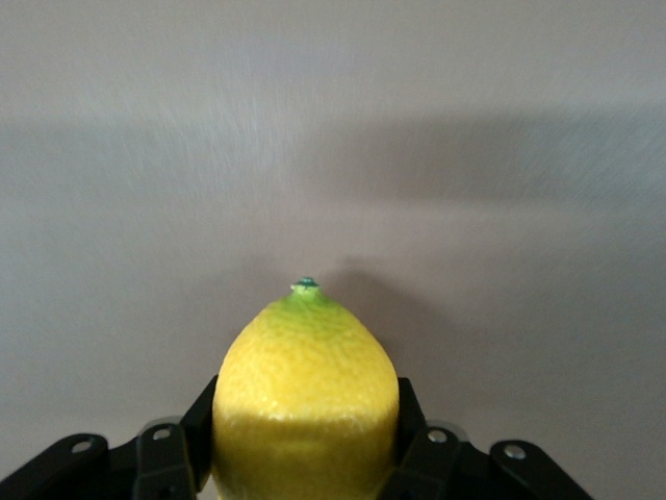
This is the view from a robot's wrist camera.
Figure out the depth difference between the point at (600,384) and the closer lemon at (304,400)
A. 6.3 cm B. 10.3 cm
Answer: A
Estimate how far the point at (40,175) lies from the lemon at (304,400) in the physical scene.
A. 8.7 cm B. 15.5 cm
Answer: B
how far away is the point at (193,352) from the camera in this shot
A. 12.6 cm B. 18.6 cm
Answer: B
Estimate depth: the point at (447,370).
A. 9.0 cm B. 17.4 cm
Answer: B
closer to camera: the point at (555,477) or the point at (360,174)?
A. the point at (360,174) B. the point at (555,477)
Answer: B
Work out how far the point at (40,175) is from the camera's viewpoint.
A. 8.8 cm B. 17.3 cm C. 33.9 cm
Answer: B
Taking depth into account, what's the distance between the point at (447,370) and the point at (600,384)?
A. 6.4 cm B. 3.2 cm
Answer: A
